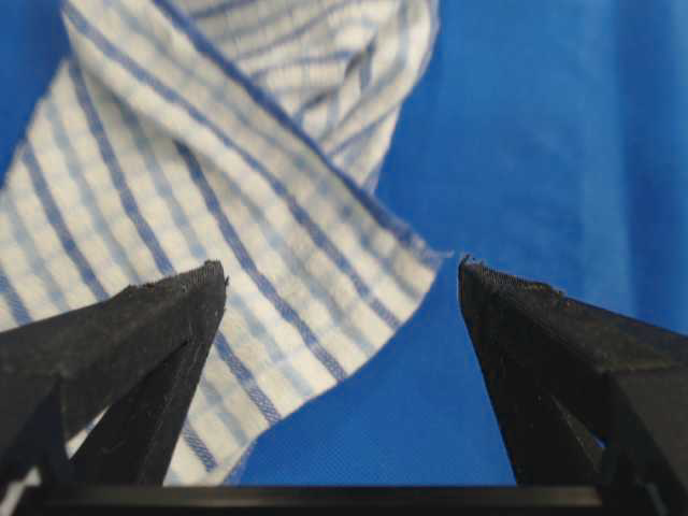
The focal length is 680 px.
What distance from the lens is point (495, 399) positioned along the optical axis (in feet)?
0.456

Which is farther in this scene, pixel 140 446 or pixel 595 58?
pixel 595 58

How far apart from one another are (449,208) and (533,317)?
14.4cm

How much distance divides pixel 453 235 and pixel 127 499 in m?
0.188

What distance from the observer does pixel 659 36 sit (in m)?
0.283

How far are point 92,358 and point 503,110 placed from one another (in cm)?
21.2

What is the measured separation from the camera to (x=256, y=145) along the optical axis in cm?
25.9

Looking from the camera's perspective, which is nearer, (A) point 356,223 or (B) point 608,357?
(B) point 608,357

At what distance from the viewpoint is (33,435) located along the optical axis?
0.292ft

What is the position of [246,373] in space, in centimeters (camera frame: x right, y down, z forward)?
(-2.9, 4.1, 23.5)

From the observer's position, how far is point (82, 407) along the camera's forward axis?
9.5 cm

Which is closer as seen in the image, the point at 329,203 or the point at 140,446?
the point at 140,446

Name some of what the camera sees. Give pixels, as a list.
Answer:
- towel (215, 162)

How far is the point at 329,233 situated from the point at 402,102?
0.063 m

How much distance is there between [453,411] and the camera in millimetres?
238

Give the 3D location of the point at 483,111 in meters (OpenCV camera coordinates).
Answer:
(0.060, -0.056, 0.271)

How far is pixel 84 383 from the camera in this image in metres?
0.096

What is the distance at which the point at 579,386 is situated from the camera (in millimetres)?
97
